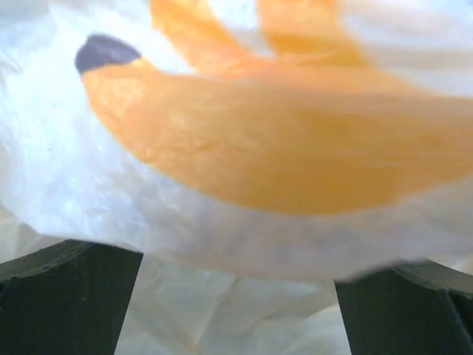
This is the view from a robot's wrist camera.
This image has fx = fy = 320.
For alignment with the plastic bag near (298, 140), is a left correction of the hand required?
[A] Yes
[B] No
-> [B]
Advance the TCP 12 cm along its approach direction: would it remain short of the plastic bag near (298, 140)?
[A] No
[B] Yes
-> [A]
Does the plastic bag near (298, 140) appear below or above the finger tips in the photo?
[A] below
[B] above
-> [B]
